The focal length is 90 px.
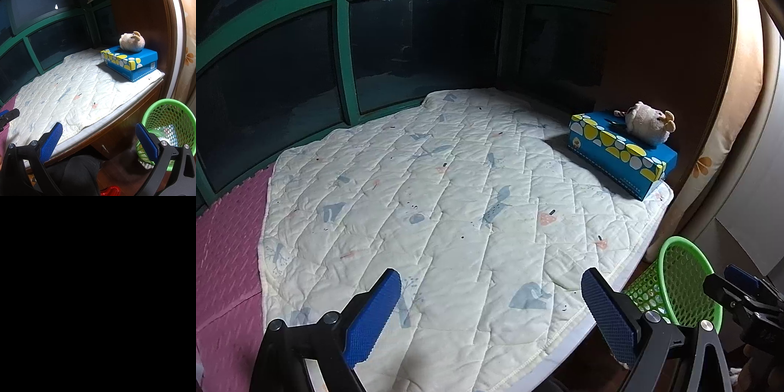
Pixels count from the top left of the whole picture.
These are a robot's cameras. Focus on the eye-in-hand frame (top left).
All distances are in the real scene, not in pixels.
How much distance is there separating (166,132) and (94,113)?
0.423 meters

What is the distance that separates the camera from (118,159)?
0.616m

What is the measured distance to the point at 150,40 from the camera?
292 millimetres

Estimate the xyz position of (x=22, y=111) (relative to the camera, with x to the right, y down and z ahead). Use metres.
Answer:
(-0.433, 0.078, 0.395)

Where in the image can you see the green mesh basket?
(171, 125)

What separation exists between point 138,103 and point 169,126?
25.9 cm

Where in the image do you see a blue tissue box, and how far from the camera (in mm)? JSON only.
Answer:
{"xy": [131, 63], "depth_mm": 264}

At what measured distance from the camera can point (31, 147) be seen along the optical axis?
5.6 centimetres

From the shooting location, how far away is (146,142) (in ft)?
0.253

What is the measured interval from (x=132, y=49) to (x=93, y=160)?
1.788ft

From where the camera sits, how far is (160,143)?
0.203ft

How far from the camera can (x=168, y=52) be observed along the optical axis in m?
0.255

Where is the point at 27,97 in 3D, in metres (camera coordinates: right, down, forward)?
(-0.475, -0.004, 0.494)

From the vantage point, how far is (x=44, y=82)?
55.3cm

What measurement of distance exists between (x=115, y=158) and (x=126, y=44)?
30.14 inches

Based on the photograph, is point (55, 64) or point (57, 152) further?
point (55, 64)

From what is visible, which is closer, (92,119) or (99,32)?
(92,119)

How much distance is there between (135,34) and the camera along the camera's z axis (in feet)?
0.813

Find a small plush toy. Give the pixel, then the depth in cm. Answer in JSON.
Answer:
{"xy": [132, 41], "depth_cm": 26.7}

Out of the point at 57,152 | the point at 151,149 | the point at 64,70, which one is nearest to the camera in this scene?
the point at 151,149
